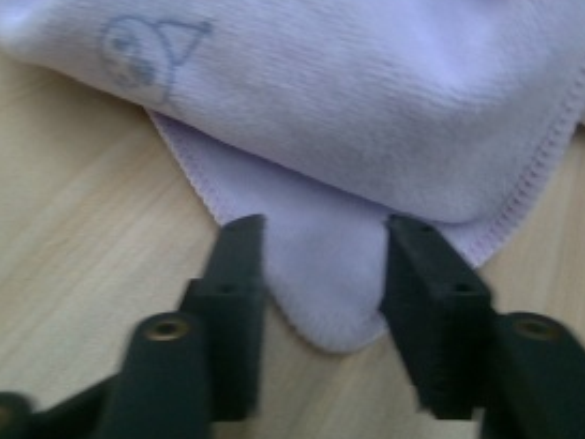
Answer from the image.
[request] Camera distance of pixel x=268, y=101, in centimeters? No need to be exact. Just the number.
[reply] 12
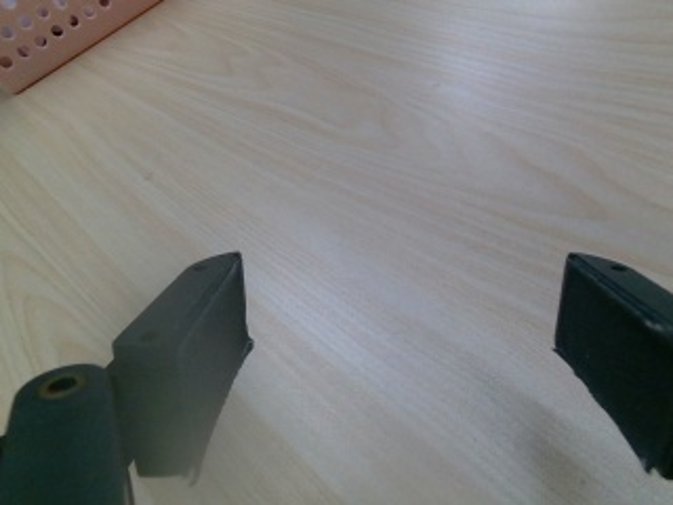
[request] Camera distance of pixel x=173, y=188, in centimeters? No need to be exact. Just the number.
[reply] 24
